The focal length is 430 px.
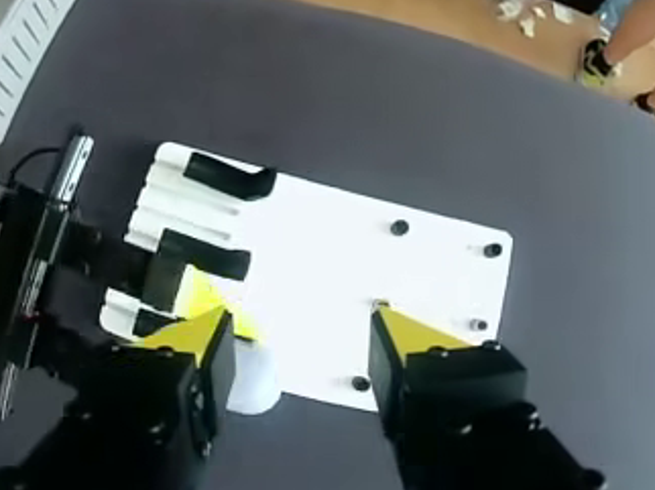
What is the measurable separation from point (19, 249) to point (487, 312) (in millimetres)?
312

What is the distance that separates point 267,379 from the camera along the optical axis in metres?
0.143

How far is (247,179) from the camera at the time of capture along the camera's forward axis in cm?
30.2

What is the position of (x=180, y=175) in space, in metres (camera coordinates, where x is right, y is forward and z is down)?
(-0.114, 0.317, -0.051)

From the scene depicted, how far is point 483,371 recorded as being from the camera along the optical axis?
0.276 feet

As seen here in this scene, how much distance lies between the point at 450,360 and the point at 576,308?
0.318 m

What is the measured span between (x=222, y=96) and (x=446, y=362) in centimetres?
31.2

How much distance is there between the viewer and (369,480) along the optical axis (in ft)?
0.989

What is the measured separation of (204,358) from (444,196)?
28.8 centimetres

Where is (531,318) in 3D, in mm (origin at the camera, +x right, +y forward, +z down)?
(171, 333, 68)

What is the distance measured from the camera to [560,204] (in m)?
0.351

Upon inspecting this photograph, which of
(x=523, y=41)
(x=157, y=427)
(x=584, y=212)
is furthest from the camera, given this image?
(x=523, y=41)

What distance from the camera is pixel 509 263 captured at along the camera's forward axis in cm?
33.8

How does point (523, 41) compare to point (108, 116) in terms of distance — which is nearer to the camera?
point (108, 116)

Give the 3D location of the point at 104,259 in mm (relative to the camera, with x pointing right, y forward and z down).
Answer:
(-85, 151, 9)

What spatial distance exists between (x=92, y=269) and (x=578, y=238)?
376mm

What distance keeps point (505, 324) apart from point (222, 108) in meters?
0.294

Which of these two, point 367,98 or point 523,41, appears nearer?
point 367,98

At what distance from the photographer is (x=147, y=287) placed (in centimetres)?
15.1

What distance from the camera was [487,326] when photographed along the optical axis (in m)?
0.317

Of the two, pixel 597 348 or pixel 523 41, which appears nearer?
pixel 597 348

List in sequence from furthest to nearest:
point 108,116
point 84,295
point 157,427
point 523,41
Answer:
1. point 523,41
2. point 108,116
3. point 84,295
4. point 157,427

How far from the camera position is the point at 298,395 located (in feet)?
1.000
